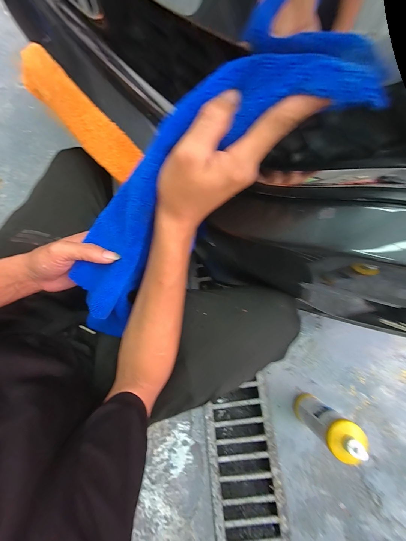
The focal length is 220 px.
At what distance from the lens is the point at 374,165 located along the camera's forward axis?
0.191 m

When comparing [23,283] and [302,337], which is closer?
[23,283]

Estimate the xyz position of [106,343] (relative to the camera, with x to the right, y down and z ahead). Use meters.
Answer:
(-0.185, 0.140, 0.423)

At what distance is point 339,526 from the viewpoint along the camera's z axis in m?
0.607

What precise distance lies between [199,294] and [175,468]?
591 millimetres

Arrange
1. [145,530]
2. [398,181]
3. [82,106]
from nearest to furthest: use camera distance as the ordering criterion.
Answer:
1. [398,181]
2. [82,106]
3. [145,530]

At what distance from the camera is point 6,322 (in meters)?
0.408

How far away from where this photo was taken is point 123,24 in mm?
260

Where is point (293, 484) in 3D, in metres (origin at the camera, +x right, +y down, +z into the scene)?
(0.261, 0.614, 0.635)

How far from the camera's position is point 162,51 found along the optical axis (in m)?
0.274

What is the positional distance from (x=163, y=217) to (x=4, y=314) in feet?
1.310

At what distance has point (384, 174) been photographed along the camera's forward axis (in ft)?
0.623

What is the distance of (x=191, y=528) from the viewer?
61.9 centimetres

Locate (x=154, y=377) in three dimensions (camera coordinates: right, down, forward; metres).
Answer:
(-0.069, 0.151, 0.313)

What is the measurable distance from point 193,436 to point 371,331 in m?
0.656

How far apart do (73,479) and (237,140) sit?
1.050 feet

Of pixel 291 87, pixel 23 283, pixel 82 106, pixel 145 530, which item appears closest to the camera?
pixel 291 87

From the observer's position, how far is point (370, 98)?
0.149m

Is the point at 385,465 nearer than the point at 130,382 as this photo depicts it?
No

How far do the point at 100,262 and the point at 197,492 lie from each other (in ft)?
2.439

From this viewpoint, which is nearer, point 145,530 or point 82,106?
point 82,106

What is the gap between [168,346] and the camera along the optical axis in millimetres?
306

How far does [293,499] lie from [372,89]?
91.7cm
